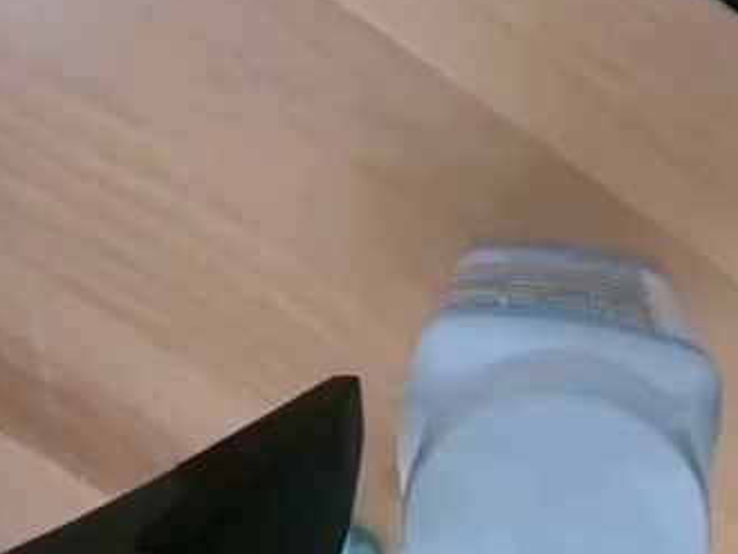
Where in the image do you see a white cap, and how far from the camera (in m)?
[559, 485], 0.084 m

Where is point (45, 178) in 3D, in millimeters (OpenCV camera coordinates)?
(-74, -23, 186)

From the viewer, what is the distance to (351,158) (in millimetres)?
166

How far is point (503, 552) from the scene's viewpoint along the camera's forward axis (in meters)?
0.087

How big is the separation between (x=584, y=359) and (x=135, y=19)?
13.0cm

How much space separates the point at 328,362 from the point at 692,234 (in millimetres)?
90

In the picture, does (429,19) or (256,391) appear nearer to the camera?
(429,19)

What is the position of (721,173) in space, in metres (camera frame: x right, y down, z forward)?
(0.075, -0.022, 0.146)

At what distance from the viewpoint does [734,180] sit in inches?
5.73

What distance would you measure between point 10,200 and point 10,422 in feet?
0.193

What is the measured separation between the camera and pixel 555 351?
0.095m

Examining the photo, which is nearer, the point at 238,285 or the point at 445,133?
the point at 445,133

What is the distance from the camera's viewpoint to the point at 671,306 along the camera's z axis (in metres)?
0.114

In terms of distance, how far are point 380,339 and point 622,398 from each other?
3.73 inches

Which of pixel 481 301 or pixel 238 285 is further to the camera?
pixel 238 285

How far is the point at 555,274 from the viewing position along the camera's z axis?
12.5 cm

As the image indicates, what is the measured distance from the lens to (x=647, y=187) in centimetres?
15.1

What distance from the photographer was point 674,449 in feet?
0.262
